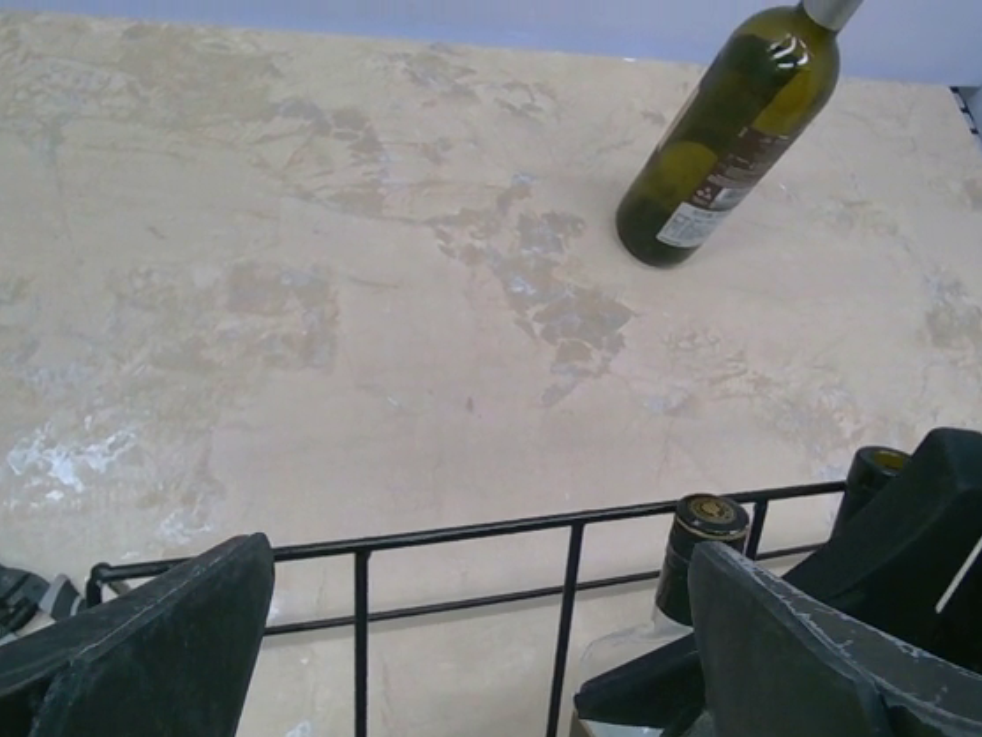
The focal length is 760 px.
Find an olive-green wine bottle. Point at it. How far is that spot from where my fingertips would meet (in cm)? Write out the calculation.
Where the fingertips would meet: at (479, 553), depth ≈ 14.8 cm
Olive-green wine bottle: at (764, 89), depth ≈ 46.0 cm
Forward = object depth - fingertip depth = 46.0 - 14.8 = 31.2 cm
Right of the fingertips ≈ 15.8 cm
Down from the fingertips ≈ -23.0 cm
Total distance = sqrt(forward^2 + right^2 + down^2) = sqrt(31.2^2 + 15.8^2 + (-23.0)^2) = 41.9 cm
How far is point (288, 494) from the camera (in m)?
0.47
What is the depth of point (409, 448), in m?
0.50
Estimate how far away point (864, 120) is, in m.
0.78
